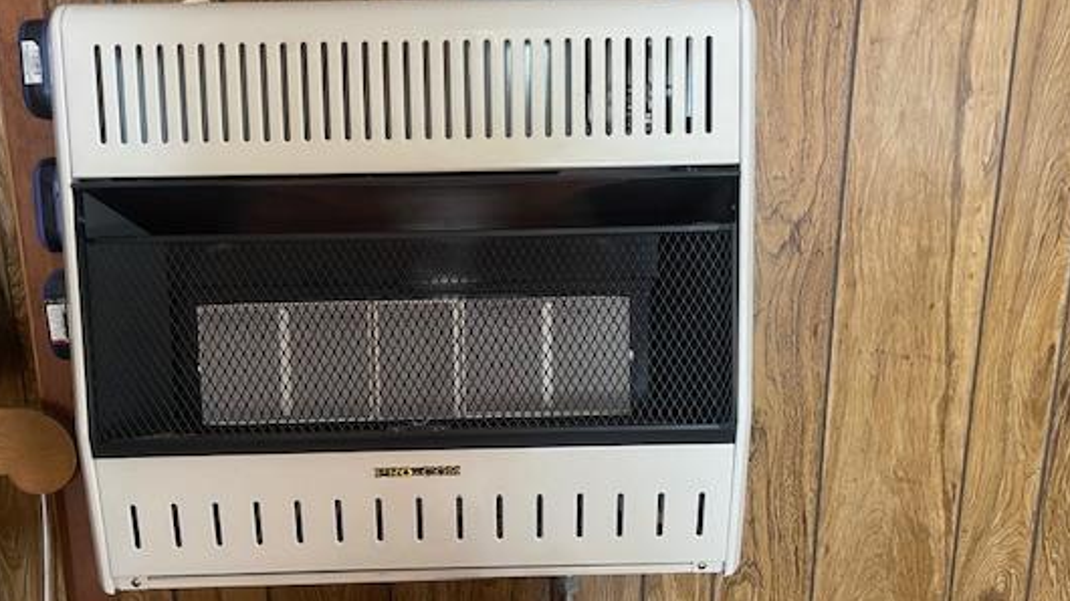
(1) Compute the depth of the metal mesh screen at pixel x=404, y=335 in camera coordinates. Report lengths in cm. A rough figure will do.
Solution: approximately 124 centimetres
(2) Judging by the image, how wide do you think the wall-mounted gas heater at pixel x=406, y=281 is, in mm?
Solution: approximately 609 millimetres
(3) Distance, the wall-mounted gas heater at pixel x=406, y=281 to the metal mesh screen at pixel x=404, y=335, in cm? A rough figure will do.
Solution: approximately 5 centimetres
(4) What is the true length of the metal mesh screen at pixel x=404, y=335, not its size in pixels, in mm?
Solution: approximately 582 millimetres
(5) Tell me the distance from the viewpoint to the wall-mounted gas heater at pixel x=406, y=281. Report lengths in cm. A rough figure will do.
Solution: approximately 123 centimetres
